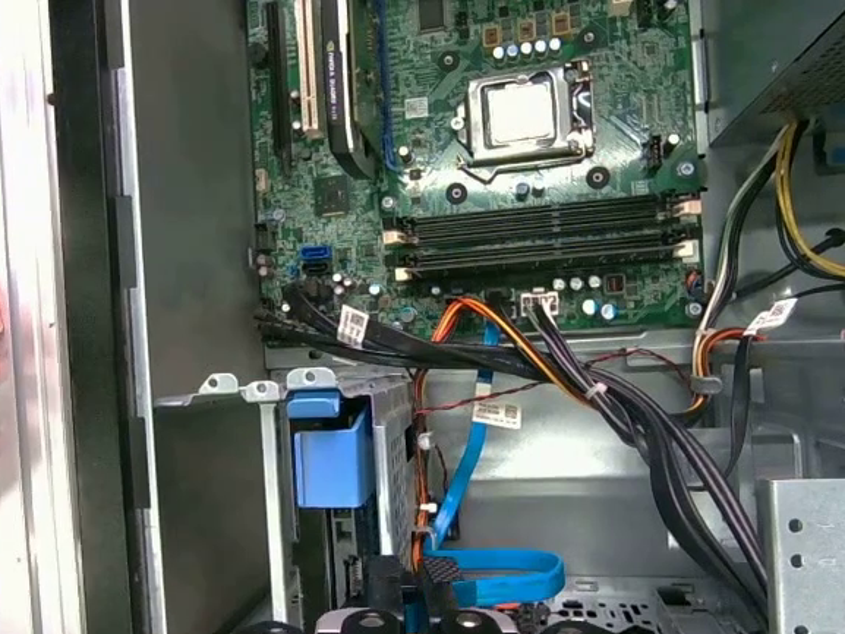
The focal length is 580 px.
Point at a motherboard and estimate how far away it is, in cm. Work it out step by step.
Location: (495, 150)
Edge pixels: (255, 168), (703, 168)
Apparent size = 703 - 255 = 448 px
Physical size ~ 24.8 cm
Distance = focal length * physical size / apparent size = 580 * 24.8 / 448 = 32.1 cm
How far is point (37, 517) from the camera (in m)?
0.412
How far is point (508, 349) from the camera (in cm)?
27.9
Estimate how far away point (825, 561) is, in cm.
16.1
